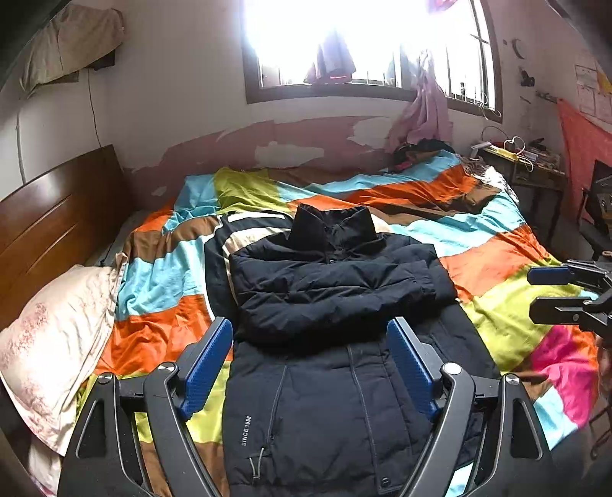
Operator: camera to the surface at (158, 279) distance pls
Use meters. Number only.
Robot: 0.605
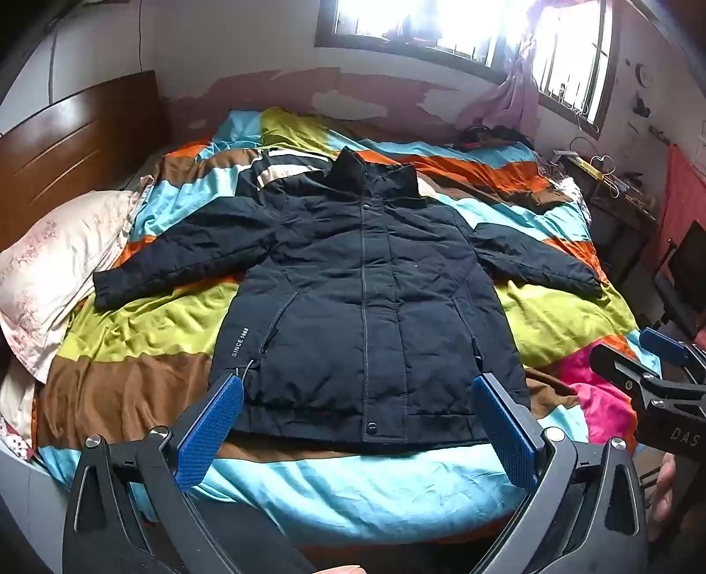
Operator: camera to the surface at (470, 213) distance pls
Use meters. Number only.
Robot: 0.776
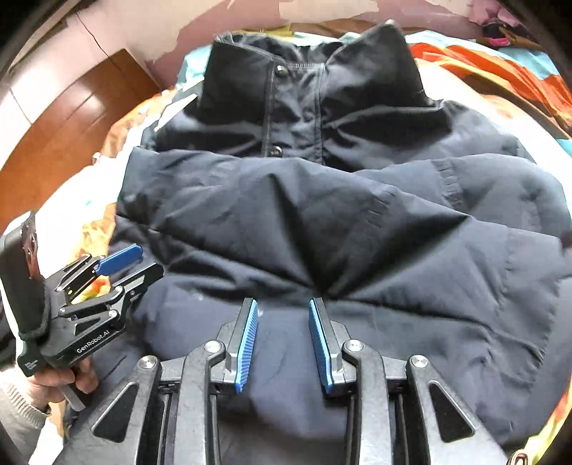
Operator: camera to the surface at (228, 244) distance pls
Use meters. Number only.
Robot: 0.144
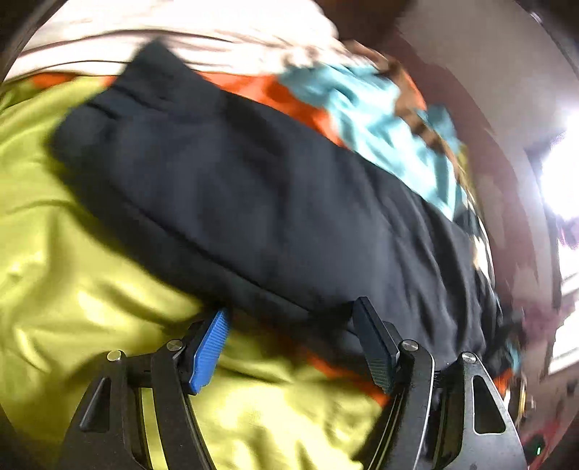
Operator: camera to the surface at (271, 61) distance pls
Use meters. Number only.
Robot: 0.178
